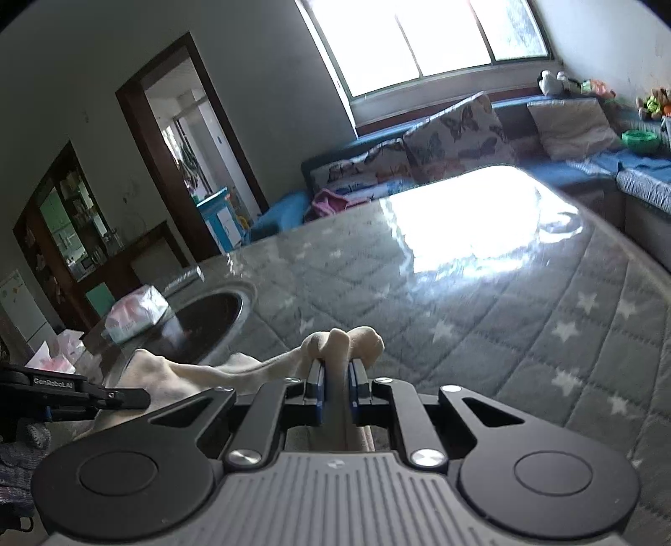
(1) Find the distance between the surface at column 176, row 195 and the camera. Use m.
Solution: 2.329 metres
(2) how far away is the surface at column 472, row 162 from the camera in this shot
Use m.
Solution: 1.576 metres
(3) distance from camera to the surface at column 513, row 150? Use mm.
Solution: 1516 millimetres
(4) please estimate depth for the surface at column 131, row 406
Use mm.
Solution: 215 millimetres
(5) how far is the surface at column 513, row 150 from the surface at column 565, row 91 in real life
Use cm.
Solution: 74.1 centimetres
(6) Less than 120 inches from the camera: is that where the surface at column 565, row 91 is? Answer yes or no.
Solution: Yes
